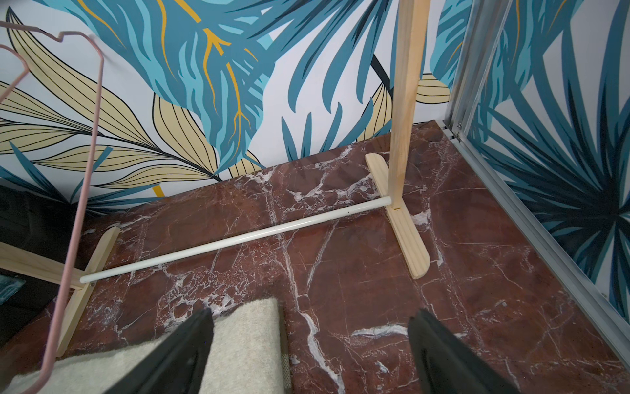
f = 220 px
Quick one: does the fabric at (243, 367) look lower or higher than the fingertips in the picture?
In the picture, the fabric at (243, 367) appears lower than the fingertips.

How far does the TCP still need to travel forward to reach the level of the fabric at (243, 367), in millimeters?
Around 83 mm forward.

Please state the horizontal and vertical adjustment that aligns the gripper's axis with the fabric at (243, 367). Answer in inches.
Go 3.1 in to the left and 7.7 in down.

